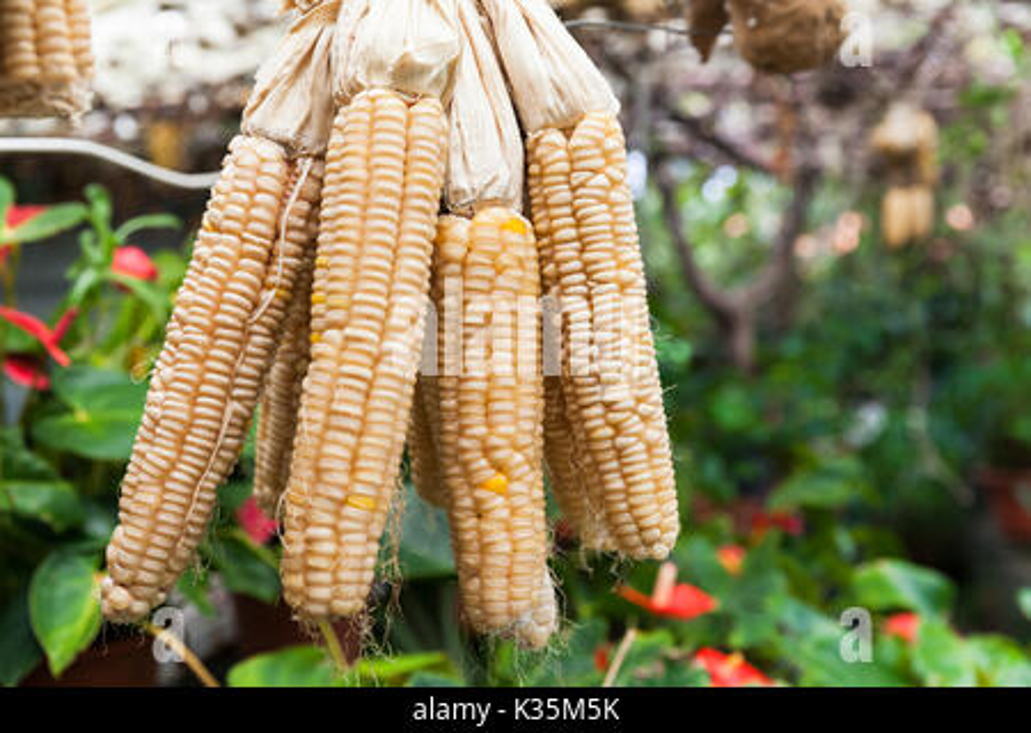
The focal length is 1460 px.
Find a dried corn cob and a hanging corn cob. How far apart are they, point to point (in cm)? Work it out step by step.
Dried corn cob: pixel (209, 374), depth ≈ 48.8 cm
Hanging corn cob: pixel (282, 397), depth ≈ 51.6 cm
Gap across the image ≈ 2.2 cm
Depth gap = 51.6 - 48.8 = 2.8 cm
Total distance = √(gap across the image² + depth gap²) = √(2.2² + 2.8²) = 3.6 cm
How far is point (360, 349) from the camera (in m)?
0.48
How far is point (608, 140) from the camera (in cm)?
49.6
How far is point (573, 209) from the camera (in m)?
0.49
